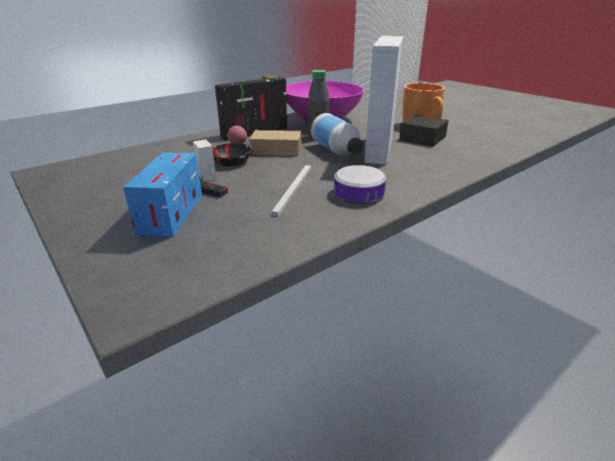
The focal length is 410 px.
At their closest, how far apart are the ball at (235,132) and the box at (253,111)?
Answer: 18 mm
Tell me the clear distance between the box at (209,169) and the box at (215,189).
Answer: 20 mm
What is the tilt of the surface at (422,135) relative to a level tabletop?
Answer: 90 degrees
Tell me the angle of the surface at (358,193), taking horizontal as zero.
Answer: 90 degrees
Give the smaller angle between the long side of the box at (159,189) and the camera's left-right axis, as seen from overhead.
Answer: 85 degrees
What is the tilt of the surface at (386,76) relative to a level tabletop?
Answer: 90 degrees
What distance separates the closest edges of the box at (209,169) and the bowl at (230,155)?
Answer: 21 mm
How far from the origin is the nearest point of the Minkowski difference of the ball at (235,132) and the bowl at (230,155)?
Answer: 38 mm
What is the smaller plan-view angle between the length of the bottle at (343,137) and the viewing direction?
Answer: 26 degrees
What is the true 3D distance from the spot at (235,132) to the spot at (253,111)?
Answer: 92 mm
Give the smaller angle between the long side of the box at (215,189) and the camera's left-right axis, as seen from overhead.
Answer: 27 degrees
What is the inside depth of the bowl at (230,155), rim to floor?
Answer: 22 mm
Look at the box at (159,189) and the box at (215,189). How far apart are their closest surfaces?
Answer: 8 mm
